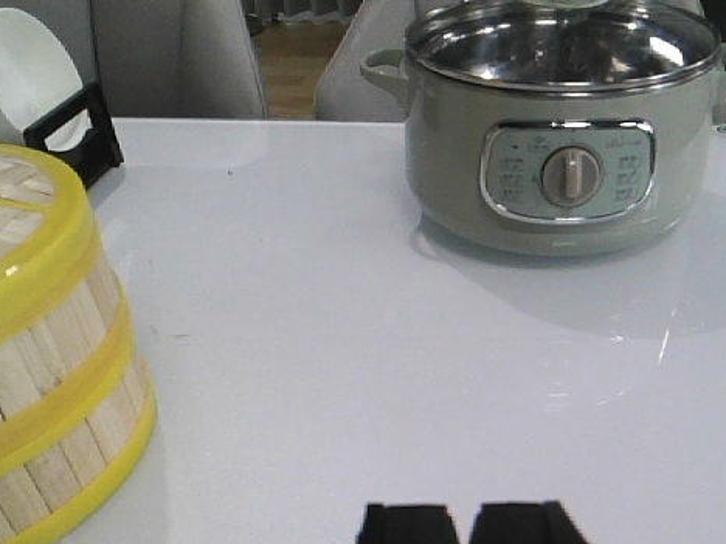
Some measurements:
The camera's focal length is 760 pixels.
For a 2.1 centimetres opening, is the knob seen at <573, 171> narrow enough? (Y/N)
N.
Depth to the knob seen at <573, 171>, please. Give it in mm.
Around 519 millimetres.
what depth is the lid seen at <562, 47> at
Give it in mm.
Around 659 millimetres.
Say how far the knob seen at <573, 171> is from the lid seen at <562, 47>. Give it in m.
Around 0.198 metres.
